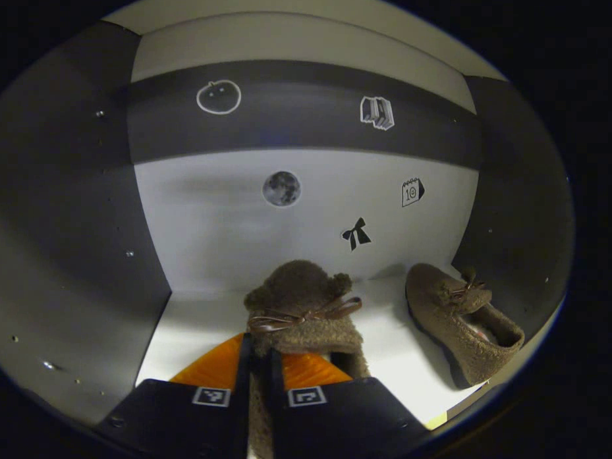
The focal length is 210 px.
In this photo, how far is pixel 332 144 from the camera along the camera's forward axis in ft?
0.69

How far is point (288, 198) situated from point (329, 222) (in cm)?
6.1

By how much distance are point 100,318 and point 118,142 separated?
0.19 m

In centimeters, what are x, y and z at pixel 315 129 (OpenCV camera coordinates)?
(1.6, -11.9, 20.1)

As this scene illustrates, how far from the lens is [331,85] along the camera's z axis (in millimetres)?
178

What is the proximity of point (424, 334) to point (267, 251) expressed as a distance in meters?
0.25

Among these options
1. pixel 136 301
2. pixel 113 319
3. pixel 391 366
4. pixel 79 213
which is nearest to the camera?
pixel 79 213

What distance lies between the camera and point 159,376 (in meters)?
0.13

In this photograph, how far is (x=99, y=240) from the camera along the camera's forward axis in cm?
11.2

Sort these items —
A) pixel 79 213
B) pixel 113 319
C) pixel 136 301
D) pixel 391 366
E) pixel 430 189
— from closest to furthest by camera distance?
pixel 79 213, pixel 113 319, pixel 136 301, pixel 391 366, pixel 430 189

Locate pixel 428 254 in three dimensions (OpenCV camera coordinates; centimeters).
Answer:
(21.7, 4.5, 32.2)

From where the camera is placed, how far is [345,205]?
249 millimetres

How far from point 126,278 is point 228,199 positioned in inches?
5.88

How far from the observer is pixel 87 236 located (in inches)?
3.84

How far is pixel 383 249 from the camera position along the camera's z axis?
0.29 metres

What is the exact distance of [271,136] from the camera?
0.20 meters

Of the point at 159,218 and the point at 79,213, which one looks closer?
the point at 79,213

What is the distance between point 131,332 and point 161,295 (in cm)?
9.1

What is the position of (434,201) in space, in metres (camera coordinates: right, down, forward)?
(0.194, -0.048, 0.270)

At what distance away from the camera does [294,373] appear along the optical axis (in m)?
0.08

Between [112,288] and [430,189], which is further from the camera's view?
[430,189]

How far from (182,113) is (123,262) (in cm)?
18.7

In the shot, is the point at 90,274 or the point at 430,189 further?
the point at 430,189
